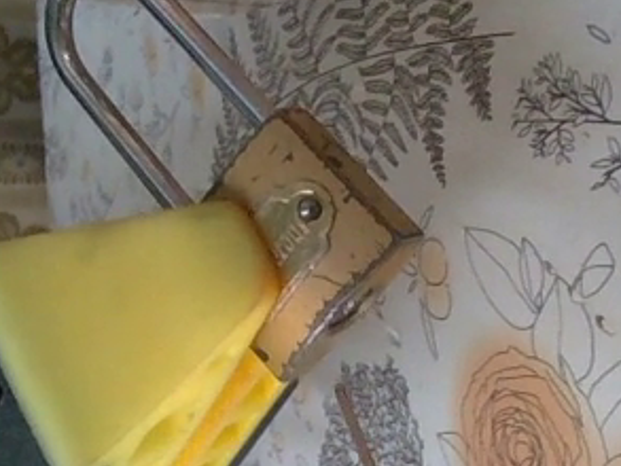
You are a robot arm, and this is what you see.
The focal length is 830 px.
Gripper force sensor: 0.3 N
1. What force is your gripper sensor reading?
My gripper force sensor reads 0.3 N.
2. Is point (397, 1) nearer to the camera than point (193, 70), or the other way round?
point (397, 1)
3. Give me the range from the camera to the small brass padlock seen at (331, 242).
4.3 inches
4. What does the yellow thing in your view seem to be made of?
Soft foam or rubber
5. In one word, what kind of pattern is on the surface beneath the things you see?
Botanical
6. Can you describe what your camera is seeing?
A worn padlock with a long silver shackle lies on a cloth printed with ferns and flowers, with a yellow foam-like piece in front of it.
